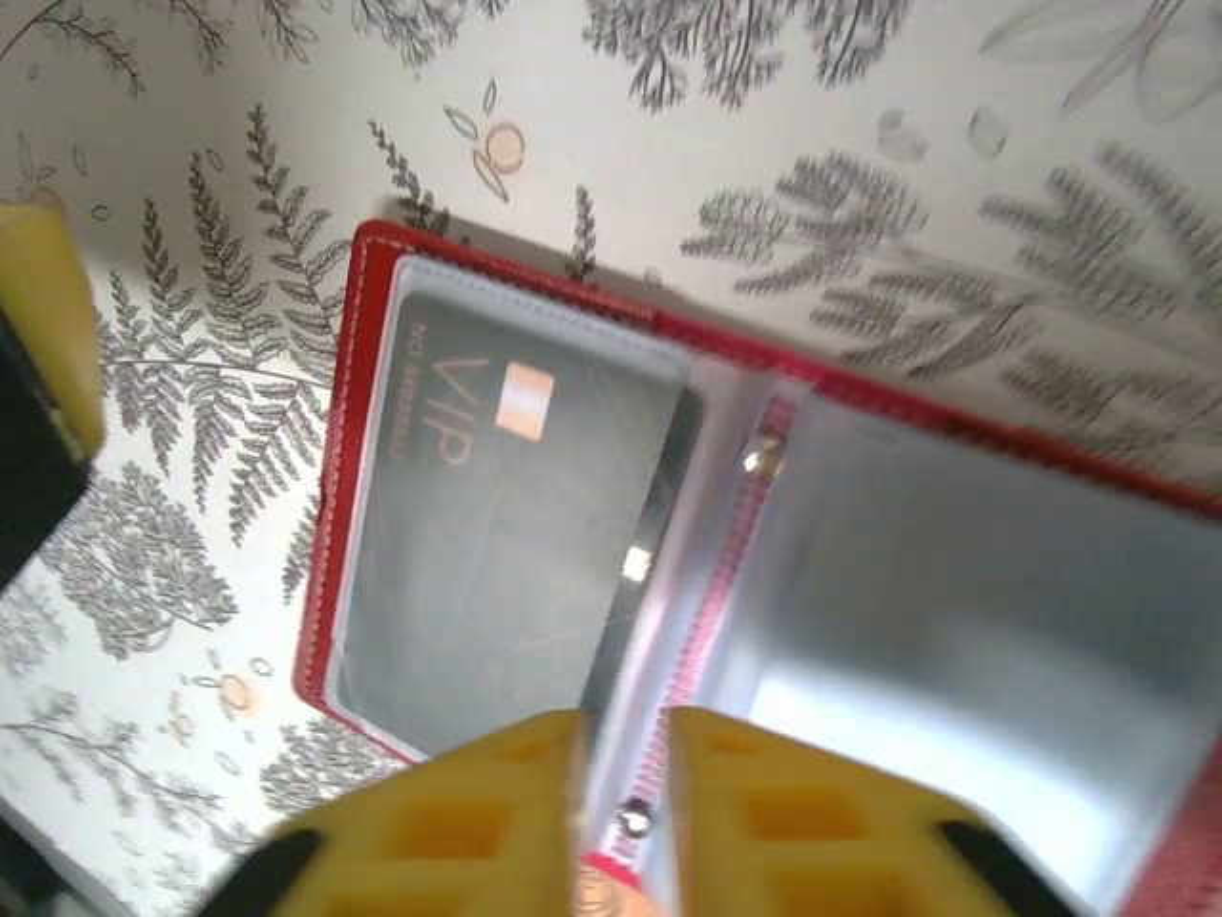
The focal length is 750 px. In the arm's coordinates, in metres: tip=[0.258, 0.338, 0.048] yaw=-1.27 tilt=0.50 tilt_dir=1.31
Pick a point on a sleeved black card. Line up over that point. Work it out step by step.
Sleeved black card: pixel (516, 533)
Where the gripper would land: (701, 648)
Error right in the image ~ -0.031 m
Error up in the image ~ 0.017 m
Image right, in the arm's axes = (cos(yaw), sin(yaw)) = (cos(-1.27), sin(-1.27)) = (0.296, -0.955)
Image up, in the arm's axes = (-sin(yaw), cos(yaw)) = (0.955, 0.296)
Move = error right * image right + error up * image up = -0.031 * (0.296, -0.955) + 0.017 * (0.955, 0.296) = (0.007, 0.035) m
Target = tip + move = (0.258, 0.338) + (0.007, 0.035) = (0.265, 0.373) m
Length of the move = sqrt(0.007**2 + 0.035**2) = 0.036 m
Lined up before moving (within 0.02 m)? 0.036 >= 0.02, so no
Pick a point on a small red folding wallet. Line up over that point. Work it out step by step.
Small red folding wallet: pixel (335, 478)
Where the gripper would land: (701, 648)
Error right in the image ~ -0.074 m
Error up in the image ~ 0.023 m
Image right, in the arm's axes = (cos(yaw), sin(yaw)) = (cos(-1.27), sin(-1.27)) = (0.296, -0.955)
Image up, in the arm's axes = (-sin(yaw), cos(yaw)) = (0.955, 0.296)
Move = error right * image right + error up * image up = -0.074 * (0.296, -0.955) + 0.023 * (0.955, 0.296) = (0.000, 0.077) m
Target = tip + move = (0.258, 0.338) + (0.000, 0.077) = (0.258, 0.415) m
Length of the move = sqrt(0.000**2 + 0.077**2) = 0.077 m
Lined up before moving (within 0.02 m)? 0.077 >= 0.02, so no
